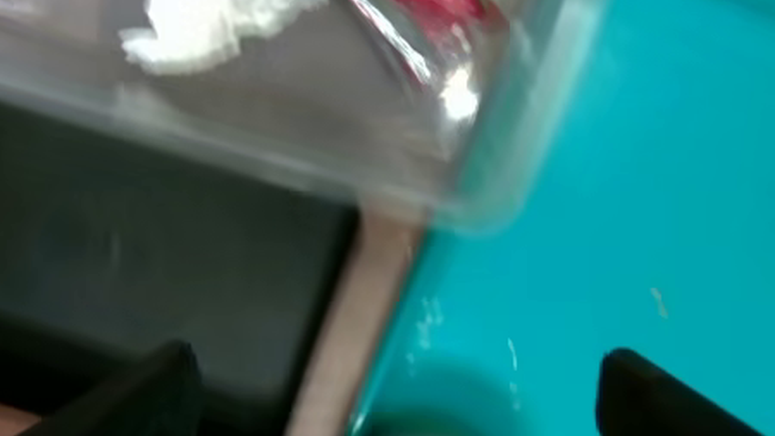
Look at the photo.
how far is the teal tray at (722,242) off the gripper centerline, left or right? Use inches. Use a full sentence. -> For the fingers to line up with the teal tray at (722,242), the hand should shift 7.5 in to the right.
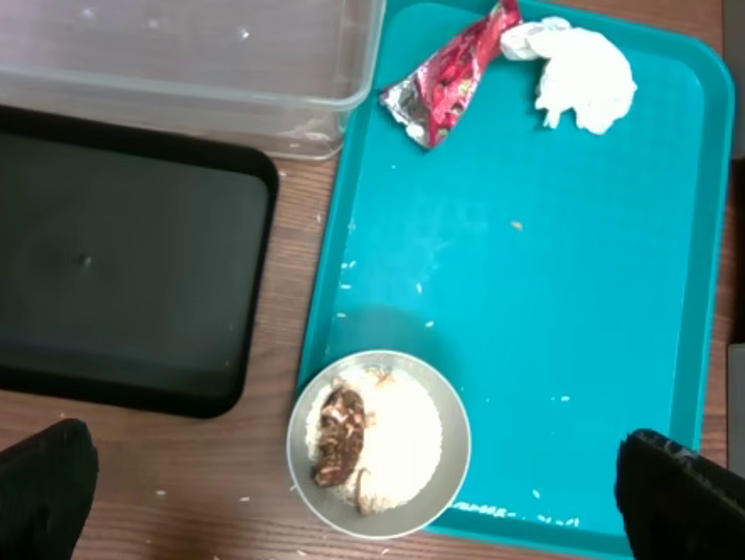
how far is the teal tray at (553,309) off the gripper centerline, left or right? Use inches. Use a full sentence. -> For the fingers to line up with the teal tray at (553,309), the hand should shift 5.9 in to the right.
